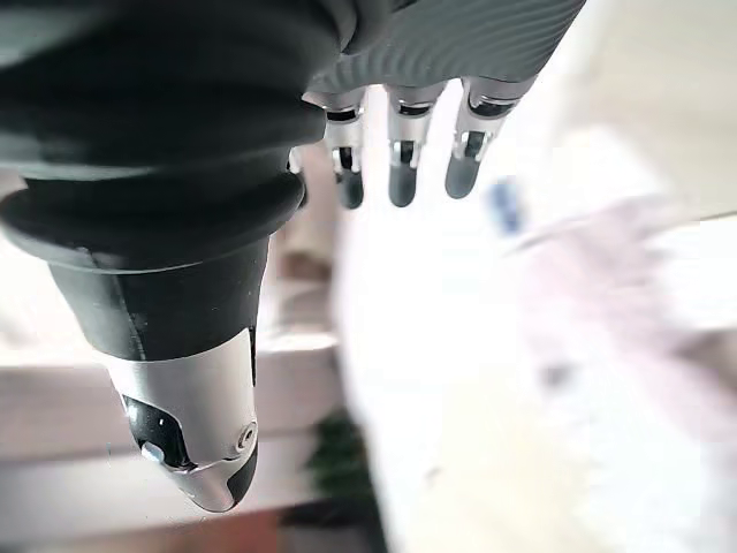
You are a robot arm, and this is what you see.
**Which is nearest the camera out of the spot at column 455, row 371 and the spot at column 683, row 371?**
The spot at column 683, row 371

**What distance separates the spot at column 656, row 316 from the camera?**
34 cm

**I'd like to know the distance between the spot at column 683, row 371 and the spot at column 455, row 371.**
36 cm

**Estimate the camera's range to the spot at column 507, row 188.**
53 cm

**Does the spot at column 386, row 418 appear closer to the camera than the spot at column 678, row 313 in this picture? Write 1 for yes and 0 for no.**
0

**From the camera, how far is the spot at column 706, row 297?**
30 cm

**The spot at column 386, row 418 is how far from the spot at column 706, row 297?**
77 cm

